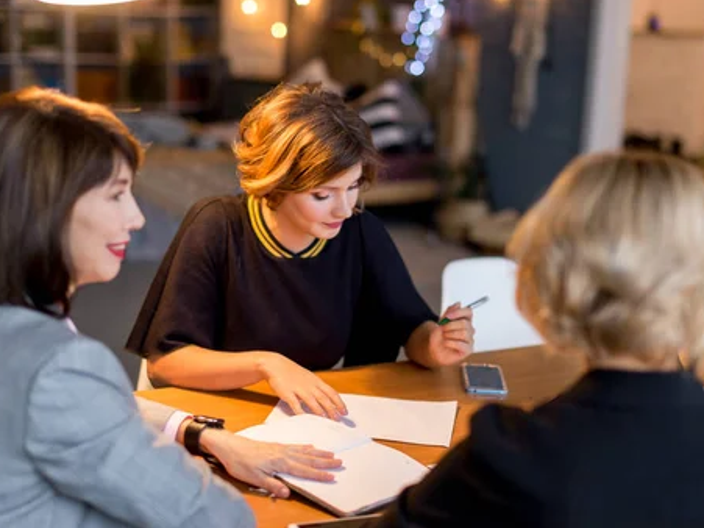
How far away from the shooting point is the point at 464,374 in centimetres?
206

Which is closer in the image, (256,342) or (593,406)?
(593,406)

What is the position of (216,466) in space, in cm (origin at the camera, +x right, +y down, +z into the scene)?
(-21, 31, 161)

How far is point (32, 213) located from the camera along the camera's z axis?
1184 millimetres

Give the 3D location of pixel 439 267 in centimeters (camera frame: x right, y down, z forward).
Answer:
(49, 2, 588)

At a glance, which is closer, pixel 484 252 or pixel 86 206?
pixel 86 206

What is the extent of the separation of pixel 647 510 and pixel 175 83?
829 centimetres

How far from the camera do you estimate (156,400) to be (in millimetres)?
1874

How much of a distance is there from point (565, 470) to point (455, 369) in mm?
1119

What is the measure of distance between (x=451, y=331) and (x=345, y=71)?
613 cm

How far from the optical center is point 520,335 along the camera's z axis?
8.53 ft

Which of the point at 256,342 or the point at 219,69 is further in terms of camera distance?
the point at 219,69

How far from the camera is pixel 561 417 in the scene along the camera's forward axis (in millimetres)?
1054

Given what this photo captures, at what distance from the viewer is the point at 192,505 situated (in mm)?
1275

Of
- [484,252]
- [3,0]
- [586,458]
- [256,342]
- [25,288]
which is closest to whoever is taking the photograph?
[586,458]

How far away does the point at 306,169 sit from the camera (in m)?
1.98

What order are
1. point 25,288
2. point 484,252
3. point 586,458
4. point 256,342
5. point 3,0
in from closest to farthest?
point 586,458, point 25,288, point 256,342, point 484,252, point 3,0

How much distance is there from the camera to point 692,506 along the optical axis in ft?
3.33

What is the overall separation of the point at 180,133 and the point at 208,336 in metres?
5.27

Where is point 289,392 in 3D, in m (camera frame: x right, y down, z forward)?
(-0.11, 0.22, 1.81)

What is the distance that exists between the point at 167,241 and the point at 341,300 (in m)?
3.93

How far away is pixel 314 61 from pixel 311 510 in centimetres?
710

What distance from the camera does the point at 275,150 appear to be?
78.8 inches
